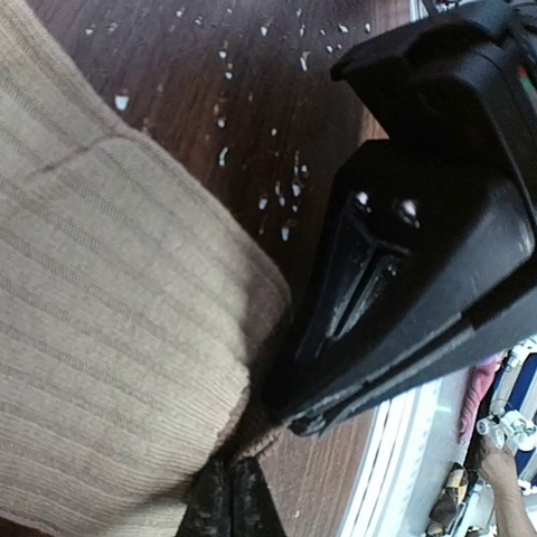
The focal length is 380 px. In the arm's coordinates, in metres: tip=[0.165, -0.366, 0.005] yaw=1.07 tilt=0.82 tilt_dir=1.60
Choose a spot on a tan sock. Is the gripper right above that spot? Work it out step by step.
Tan sock: pixel (26, 313)
Where the gripper would land: (230, 475)
Gap right in the picture: about -0.048 m
Gap up in the picture: about 0.048 m
Picture right, in the arm's axes = (cos(yaw), sin(yaw)) = (cos(1.07), sin(1.07)) = (0.480, 0.877)
Picture up, in the arm's axes = (-sin(yaw), cos(yaw)) = (-0.877, 0.480)
Move = gap right * picture right + gap up * picture up = -0.048 * (0.480, 0.877) + 0.048 * (-0.877, 0.480) = (-0.065, -0.019) m
New position = tip + move = (0.165, -0.366) + (-0.065, -0.019) = (0.100, -0.385) m
Distance to move = sqrt((-0.065)^2 + (-0.019)^2) = 0.068 m
Lined up (within 0.02 m)? 0.068 >= 0.02, so no
